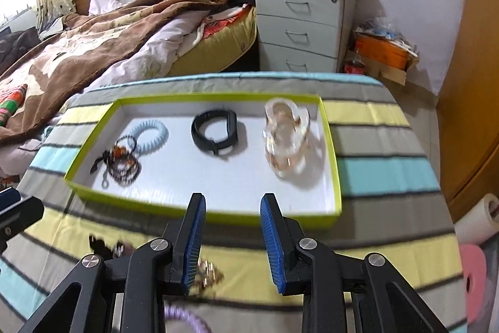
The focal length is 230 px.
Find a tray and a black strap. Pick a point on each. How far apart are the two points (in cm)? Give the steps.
Tray: pixel (233, 181), depth ~ 22.4 cm
Black strap: pixel (204, 144), depth ~ 24.4 cm
Difference across the image ~ 4.8 cm
Depth difference = 24.4 - 22.4 = 2.0 cm
Total distance = sqrt(difference across the image**2 + depth difference**2) = sqrt(4.8**2 + 2.0**2) = 5.2 cm
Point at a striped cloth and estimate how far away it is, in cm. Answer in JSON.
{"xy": [396, 213], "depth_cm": 17.5}
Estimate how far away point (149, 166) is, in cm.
24.8
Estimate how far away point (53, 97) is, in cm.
50.8
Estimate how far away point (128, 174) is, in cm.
24.1
